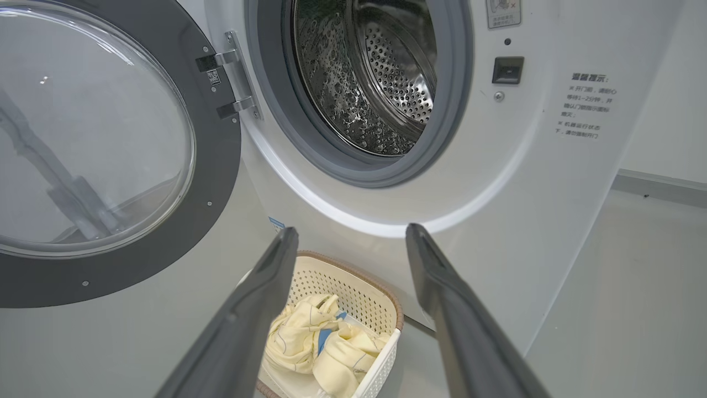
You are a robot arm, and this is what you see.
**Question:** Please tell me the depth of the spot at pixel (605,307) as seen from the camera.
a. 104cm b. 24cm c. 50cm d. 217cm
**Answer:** c. 50cm

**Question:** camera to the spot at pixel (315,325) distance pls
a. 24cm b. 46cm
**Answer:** b. 46cm

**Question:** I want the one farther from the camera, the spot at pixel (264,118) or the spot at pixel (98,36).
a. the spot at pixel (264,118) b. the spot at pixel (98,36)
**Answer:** a. the spot at pixel (264,118)

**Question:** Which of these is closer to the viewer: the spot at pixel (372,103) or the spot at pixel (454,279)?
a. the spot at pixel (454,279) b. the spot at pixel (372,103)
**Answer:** a. the spot at pixel (454,279)

